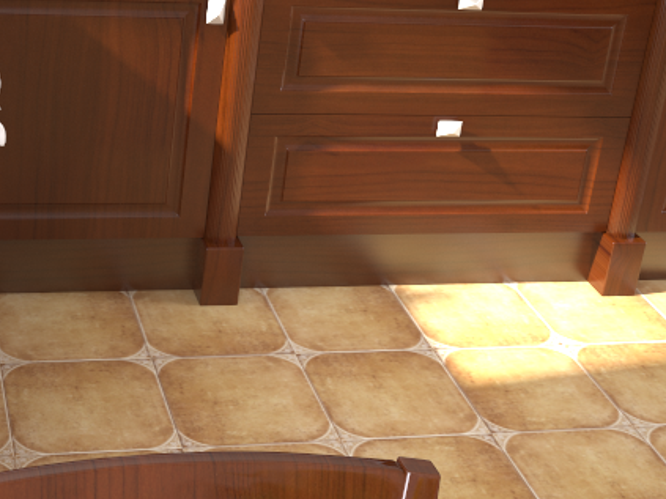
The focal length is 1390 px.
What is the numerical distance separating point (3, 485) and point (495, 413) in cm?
198

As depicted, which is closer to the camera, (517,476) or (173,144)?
(517,476)

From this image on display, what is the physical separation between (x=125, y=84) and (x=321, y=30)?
40 cm

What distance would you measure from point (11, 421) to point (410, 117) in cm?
100

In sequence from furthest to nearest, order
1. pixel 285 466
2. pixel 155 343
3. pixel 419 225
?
pixel 419 225 > pixel 155 343 > pixel 285 466

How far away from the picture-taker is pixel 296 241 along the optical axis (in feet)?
9.57

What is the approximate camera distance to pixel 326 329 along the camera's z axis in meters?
2.83

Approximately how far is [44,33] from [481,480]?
1.10m

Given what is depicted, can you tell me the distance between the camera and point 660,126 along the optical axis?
3.03 meters

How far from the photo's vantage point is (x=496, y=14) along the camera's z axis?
9.17ft

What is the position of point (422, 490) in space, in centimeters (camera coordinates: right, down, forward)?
(5, 13, 79)

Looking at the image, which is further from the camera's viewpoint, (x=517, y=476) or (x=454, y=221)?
(x=454, y=221)

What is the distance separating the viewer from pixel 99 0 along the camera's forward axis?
2.52 meters

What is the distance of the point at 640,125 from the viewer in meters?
2.99

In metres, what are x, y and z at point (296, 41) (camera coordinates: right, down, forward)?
(-0.07, -0.40, 2.69)

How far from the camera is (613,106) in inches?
117

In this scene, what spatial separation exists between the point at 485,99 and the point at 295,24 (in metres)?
0.45

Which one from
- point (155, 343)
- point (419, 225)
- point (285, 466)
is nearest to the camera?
point (285, 466)

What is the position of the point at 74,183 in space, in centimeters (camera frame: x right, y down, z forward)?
(-50, -13, 268)

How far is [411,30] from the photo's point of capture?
2.74 metres

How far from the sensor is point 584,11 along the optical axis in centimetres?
284

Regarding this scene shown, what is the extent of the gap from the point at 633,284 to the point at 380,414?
0.83 m

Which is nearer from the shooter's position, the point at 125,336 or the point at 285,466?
the point at 285,466
